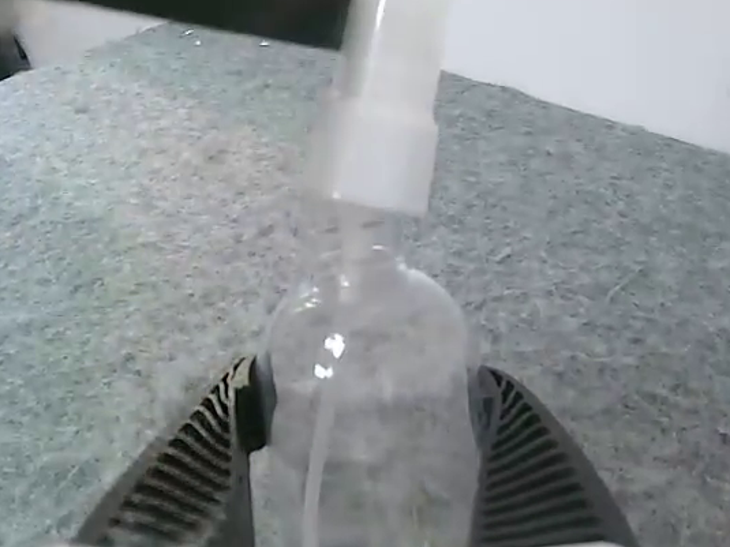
camera to point (x=531, y=472) distance pls
Roughly is fine. Answer in a sentence. Seen from the camera, point (x=531, y=472) lies at a depth of 9 centimeters.
Estimate the distance from the camera to point (x=580, y=332). Roughly is fine. Answer in a sentence. Seen from the camera, point (x=580, y=332) lies at a depth of 27 centimeters.
Please tell me the depth of point (x=128, y=182) as seen from the camera. Roughly is fine. Answer in a sentence. From the viewpoint of this photo, point (x=128, y=182) is 37 centimeters away.
Let me know the depth of point (x=596, y=127). Roughly is fine. Answer in a sentence. Relative to the camera, point (x=596, y=127) sits at a depth of 38 centimeters.
